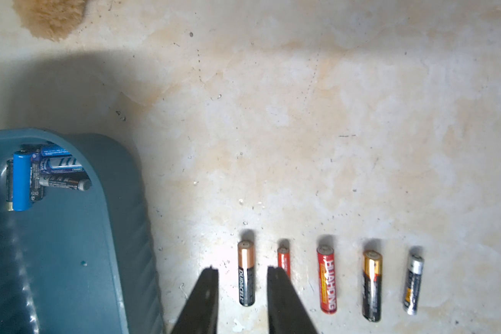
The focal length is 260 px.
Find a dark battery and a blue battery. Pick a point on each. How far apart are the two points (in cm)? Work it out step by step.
Dark battery: pixel (372, 258), depth ~ 19.8 cm
Blue battery: pixel (23, 157), depth ~ 22.0 cm
Offset across the image ~ 29.5 cm
Depth offset = 22.0 - 19.8 = 2.2 cm
Distance = sqrt(offset across the image**2 + depth offset**2) = sqrt(29.5**2 + 2.2**2) = 29.6 cm
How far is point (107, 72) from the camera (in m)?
0.22
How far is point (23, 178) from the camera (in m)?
0.22
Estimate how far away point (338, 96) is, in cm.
19.8
